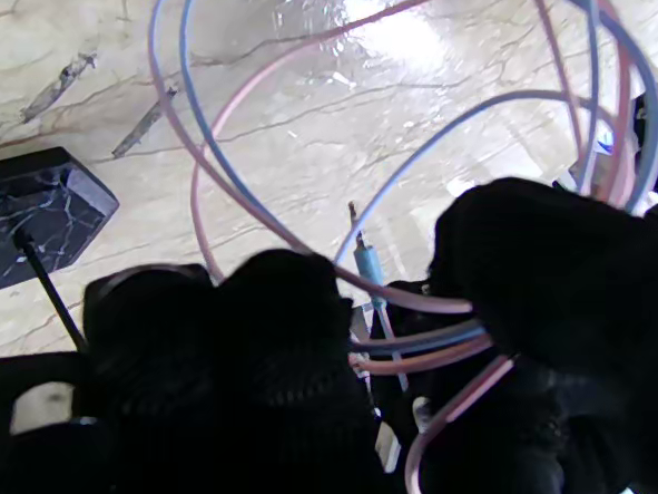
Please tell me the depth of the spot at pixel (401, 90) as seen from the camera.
About 42.3 cm
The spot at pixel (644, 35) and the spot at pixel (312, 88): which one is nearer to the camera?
The spot at pixel (312, 88)
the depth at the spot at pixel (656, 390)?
About 6.5 cm
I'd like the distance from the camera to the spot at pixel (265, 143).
About 37.5 cm
